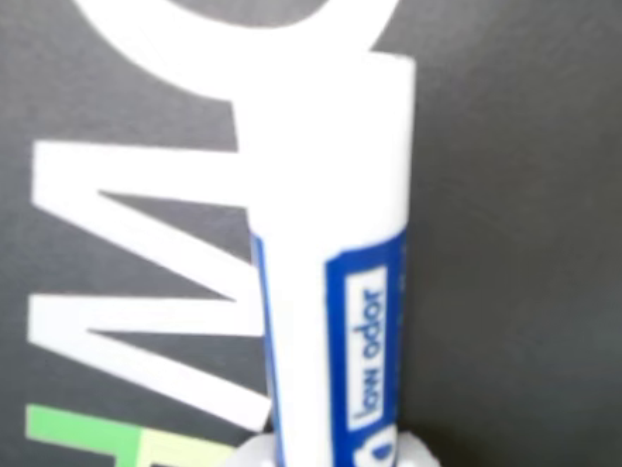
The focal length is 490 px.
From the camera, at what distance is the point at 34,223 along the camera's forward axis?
7.2cm

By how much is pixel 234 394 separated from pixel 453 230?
1.79 inches

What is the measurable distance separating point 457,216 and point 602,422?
4.9 cm

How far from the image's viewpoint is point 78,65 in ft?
0.204

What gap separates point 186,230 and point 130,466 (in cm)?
5.0

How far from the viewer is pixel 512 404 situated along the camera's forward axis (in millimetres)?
80

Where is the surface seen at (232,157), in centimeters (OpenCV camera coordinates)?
(-1.0, -1.0, 6.6)

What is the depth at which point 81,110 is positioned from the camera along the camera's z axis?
0.064 meters

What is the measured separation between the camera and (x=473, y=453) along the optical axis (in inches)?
3.38

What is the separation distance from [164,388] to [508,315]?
0.186 feet

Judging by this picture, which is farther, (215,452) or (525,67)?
(215,452)

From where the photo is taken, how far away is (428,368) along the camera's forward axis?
78 mm

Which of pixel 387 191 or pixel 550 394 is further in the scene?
pixel 550 394

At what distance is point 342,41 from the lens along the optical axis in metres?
0.058

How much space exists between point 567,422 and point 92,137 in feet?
0.284

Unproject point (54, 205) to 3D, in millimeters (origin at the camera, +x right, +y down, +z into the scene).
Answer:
(-35, -4, 71)

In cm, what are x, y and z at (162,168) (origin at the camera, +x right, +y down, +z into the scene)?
(-1.9, -0.9, 6.7)

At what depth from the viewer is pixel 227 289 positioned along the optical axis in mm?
75

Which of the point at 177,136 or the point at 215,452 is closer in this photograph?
the point at 177,136

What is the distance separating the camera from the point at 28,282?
77 mm
